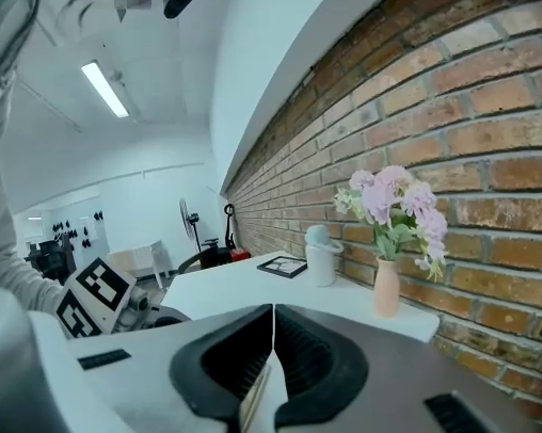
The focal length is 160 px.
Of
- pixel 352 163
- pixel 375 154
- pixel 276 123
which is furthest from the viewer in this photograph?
pixel 276 123

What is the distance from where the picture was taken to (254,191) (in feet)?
4.250

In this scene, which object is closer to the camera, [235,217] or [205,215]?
[235,217]

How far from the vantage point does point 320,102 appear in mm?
449

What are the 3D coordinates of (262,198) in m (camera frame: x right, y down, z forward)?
(-0.057, -0.124, 1.131)

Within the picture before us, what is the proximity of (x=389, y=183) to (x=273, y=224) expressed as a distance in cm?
83.3

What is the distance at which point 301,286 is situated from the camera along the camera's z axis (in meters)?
0.484

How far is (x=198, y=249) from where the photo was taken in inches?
111.71

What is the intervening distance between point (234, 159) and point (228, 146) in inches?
6.21

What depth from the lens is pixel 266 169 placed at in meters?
0.981

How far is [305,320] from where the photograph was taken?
0.080 metres

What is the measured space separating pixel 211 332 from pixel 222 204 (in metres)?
3.125

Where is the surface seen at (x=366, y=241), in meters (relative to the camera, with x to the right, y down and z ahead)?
(0.255, 0.066, 0.387)

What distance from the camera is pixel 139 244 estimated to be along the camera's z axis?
2.626m

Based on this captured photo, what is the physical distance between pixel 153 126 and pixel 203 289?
3.724 meters

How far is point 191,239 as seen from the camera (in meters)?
2.854

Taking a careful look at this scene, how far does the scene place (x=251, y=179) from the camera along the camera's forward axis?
4.368ft

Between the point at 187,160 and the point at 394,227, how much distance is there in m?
3.488

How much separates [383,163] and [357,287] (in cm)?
33.8

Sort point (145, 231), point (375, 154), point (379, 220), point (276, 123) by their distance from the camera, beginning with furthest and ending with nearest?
point (145, 231), point (276, 123), point (375, 154), point (379, 220)

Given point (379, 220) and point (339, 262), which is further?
point (339, 262)

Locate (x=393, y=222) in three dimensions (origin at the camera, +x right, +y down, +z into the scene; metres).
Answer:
(0.165, 0.007, 0.186)
